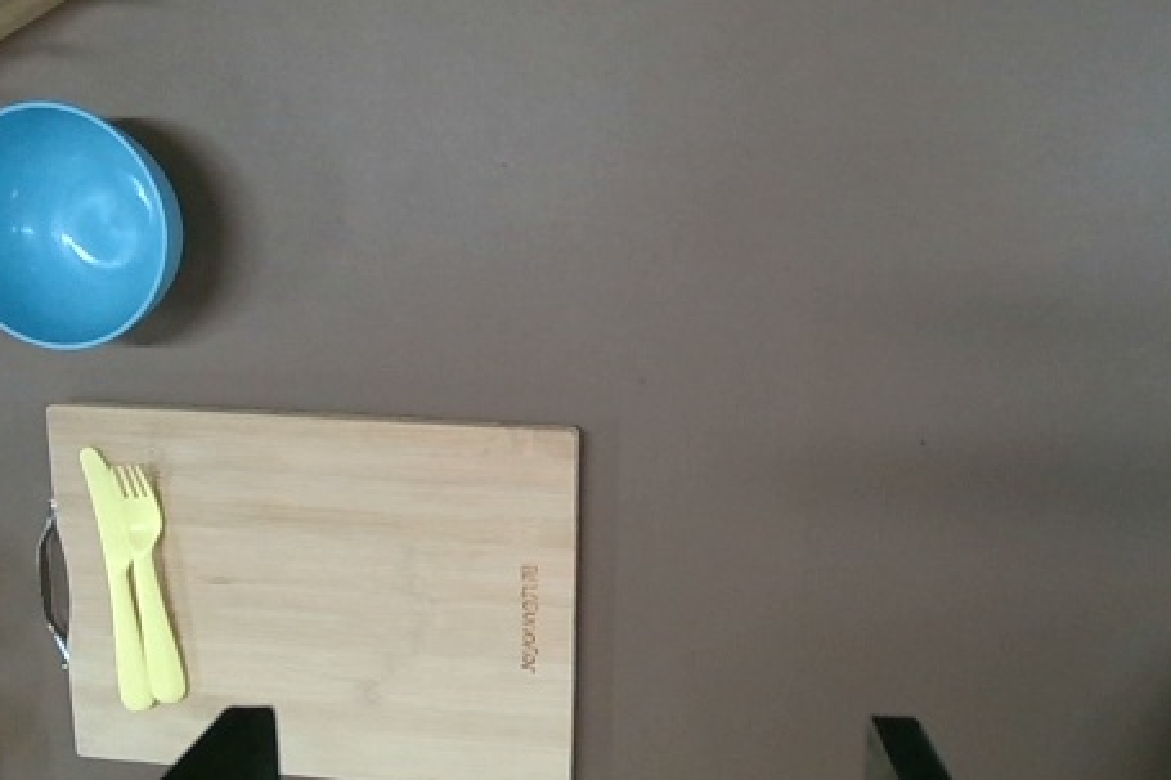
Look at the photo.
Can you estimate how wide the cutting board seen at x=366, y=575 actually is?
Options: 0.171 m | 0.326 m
0.326 m
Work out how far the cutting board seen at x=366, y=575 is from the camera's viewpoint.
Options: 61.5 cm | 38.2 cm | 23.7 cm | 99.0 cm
61.5 cm
